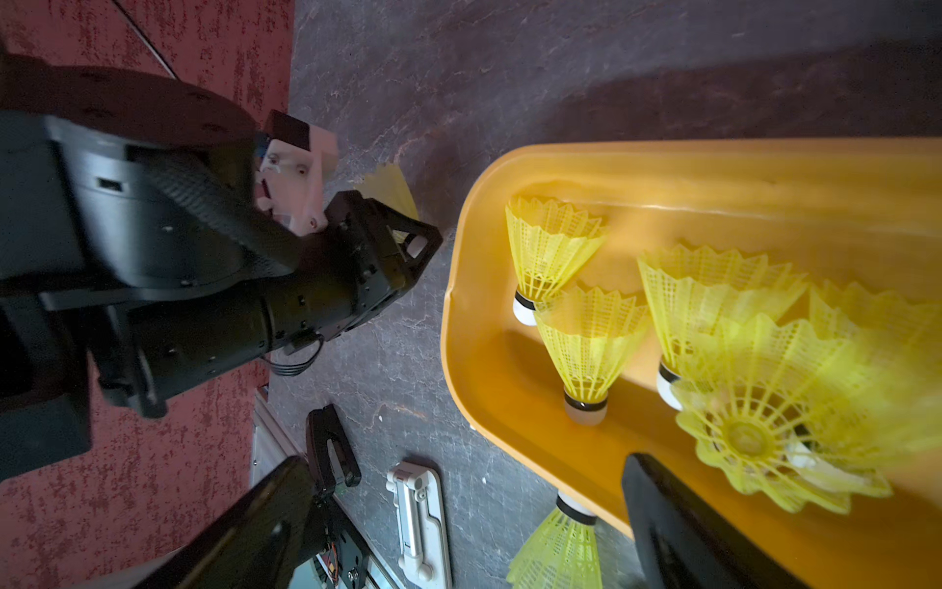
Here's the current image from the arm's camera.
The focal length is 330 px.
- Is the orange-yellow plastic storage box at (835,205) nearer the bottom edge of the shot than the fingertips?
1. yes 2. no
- 2. no
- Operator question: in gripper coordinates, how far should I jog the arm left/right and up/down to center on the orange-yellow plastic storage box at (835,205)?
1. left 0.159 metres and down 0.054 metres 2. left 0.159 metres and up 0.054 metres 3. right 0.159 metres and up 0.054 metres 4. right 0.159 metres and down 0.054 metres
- 3. right 0.159 metres and up 0.054 metres
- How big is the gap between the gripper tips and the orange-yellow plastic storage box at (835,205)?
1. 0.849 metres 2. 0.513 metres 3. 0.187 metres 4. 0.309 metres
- 3. 0.187 metres
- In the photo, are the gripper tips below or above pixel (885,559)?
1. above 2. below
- 1. above
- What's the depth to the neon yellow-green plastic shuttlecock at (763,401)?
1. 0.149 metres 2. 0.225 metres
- 1. 0.149 metres
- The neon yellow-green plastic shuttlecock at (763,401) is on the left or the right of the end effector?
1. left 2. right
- 2. right
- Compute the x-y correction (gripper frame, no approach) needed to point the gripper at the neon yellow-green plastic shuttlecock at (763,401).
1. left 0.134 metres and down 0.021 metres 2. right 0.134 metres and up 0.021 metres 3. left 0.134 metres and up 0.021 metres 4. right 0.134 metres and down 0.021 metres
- 4. right 0.134 metres and down 0.021 metres
